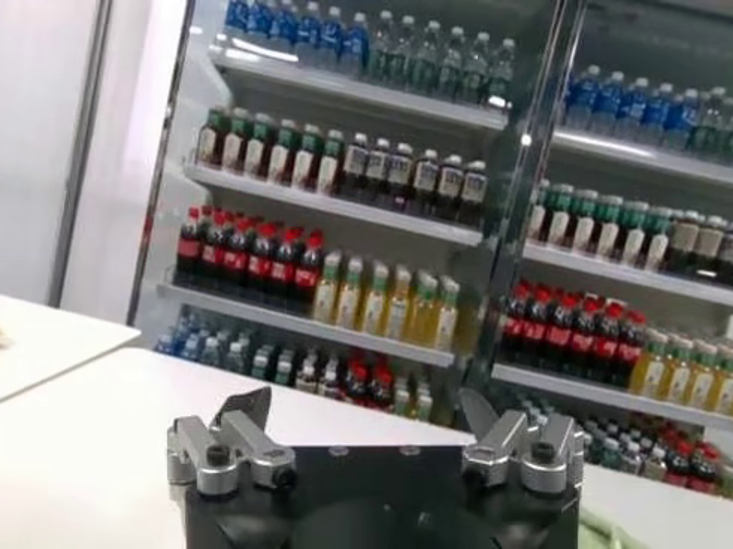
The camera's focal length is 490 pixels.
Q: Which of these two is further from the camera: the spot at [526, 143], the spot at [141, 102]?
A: Comparing the spot at [526, 143] with the spot at [141, 102], the object at greater depth is the spot at [141, 102].
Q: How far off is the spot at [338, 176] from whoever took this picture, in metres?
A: The camera is separated from the spot at [338, 176] by 1.48 m.
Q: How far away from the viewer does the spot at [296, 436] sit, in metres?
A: Relative to the camera, the spot at [296, 436] sits at a depth of 0.50 m.
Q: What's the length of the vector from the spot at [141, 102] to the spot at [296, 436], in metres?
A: The spot at [141, 102] and the spot at [296, 436] sit about 2.10 m from each other.
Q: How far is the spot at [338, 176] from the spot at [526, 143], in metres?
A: The estimated distance from the spot at [526, 143] to the spot at [338, 176] is 0.53 m.
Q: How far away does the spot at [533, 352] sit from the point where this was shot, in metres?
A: The spot at [533, 352] appears at a camera distance of 1.49 m.
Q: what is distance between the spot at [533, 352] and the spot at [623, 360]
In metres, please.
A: The vector from the spot at [533, 352] to the spot at [623, 360] has a length of 0.26 m.
